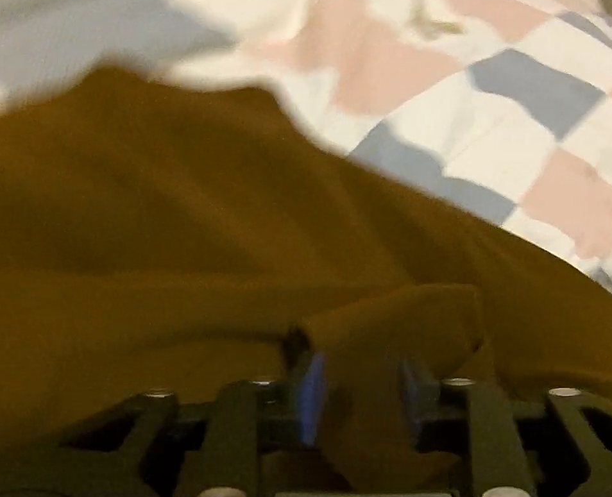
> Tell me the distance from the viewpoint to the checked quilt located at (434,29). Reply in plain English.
The distance from the camera to the checked quilt located at (434,29) is 40.2 cm.
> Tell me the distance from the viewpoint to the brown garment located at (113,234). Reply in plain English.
The distance from the camera to the brown garment located at (113,234) is 18.6 cm.
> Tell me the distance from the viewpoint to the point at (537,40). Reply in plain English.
The distance from the camera to the point at (537,40) is 49.1 cm.
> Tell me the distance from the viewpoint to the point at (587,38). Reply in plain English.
The distance from the camera to the point at (587,38) is 51.8 cm.
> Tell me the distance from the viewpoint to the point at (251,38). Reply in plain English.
The distance from the camera to the point at (251,38) is 28.4 cm.
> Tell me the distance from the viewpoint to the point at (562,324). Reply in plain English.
The distance from the camera to the point at (562,324) is 29.9 cm.
